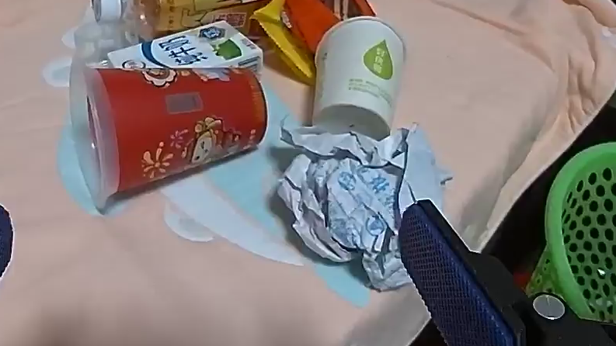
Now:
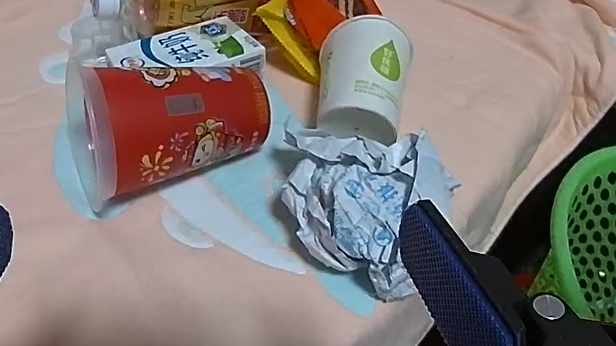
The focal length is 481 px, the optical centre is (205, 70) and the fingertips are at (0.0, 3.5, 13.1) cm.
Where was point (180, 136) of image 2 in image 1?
[180, 133]
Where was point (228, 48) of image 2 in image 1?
[226, 50]
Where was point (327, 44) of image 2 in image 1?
[322, 45]
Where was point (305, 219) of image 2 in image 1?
[301, 212]
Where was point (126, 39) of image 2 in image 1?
[127, 43]
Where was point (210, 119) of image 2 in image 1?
[209, 117]
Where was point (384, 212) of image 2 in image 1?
[377, 203]
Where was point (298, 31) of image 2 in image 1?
[294, 33]
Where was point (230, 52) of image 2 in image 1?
[228, 54]
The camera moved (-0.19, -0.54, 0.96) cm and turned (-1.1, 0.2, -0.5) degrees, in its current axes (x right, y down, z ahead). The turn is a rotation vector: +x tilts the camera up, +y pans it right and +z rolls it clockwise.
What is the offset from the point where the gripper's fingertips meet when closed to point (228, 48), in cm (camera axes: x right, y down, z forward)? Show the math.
Match in image 1: (226, 50)
Lens distortion: small
Corrected for the turn = (226, 50) rotated by (1.1, -0.2, 0.5) degrees = (225, 41)
Parallax in y = 41 - 48 = -7 px, too small to triangulate
Depth ≈ 35.1 cm
Right of the camera = (x - centre x) × depth / focal length = (228 - 205) × 35.1 / 481 = 1.7 cm
Down from the camera = (y - centre y) × depth / focal length = (48 - 70) × 35.1 / 481 = -1.6 cm
From the fingertips = (right, down, depth) - fingertips = (1.7, -1.6, 35.1) - (0.0, 3.5, 13.1) = (1.7, -5.1, 22.0) cm
Between the fingers? no
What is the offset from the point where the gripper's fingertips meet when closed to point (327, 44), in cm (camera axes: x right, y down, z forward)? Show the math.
Match in image 1: (322, 45)
Lens distortion: small
Corrected for the turn = (322, 45) rotated by (1.1, -0.2, 0.5) degrees = (321, 37)
Parallax in y = 37 - 44 = -7 px, too small to triangulate
Depth ≈ 33.5 cm
Right of the camera ≈ 8.7 cm
Down from the camera ≈ -1.8 cm
From the fingertips = (right, down, depth) - fingertips = (8.7, -1.8, 33.5) - (0.0, 3.5, 13.1) = (8.7, -5.3, 20.4) cm
Between the fingers? no
